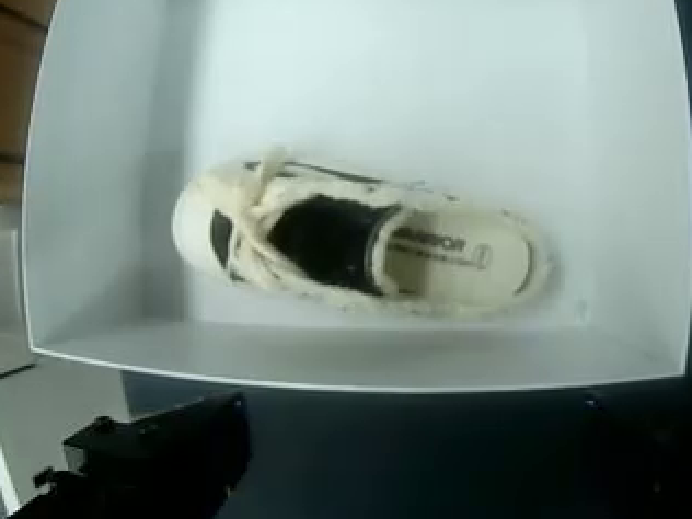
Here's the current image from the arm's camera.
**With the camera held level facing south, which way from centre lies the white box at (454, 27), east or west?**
West

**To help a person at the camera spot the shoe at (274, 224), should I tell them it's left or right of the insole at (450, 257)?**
Left

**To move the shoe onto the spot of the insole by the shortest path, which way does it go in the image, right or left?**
Right

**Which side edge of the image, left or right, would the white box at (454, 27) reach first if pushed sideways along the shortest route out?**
Right

